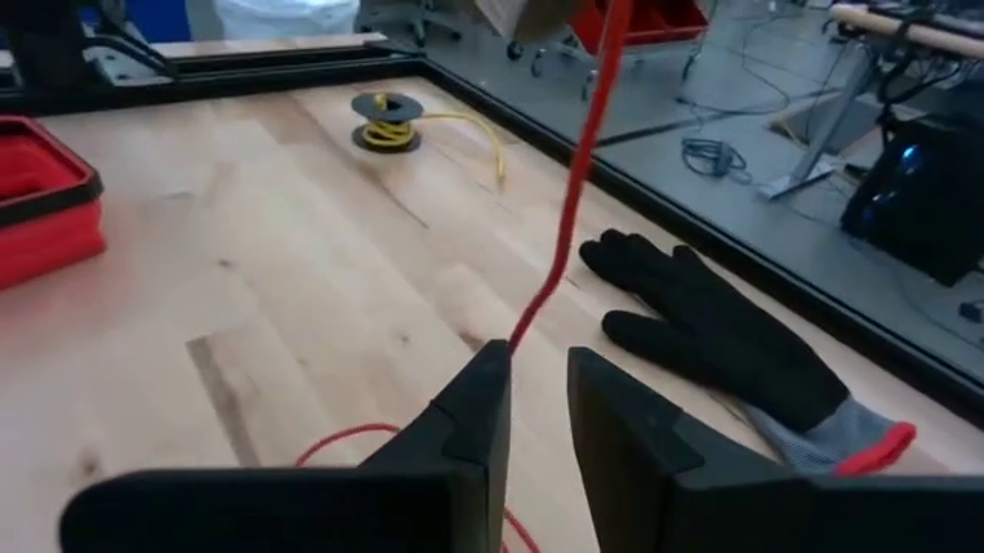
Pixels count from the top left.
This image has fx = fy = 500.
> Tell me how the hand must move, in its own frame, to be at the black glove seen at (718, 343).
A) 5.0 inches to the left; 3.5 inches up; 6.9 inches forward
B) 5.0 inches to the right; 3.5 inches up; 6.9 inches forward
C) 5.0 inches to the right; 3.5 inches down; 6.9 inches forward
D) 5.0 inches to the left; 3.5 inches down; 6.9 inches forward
C) 5.0 inches to the right; 3.5 inches down; 6.9 inches forward
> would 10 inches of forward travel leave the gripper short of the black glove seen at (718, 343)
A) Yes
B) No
B) No
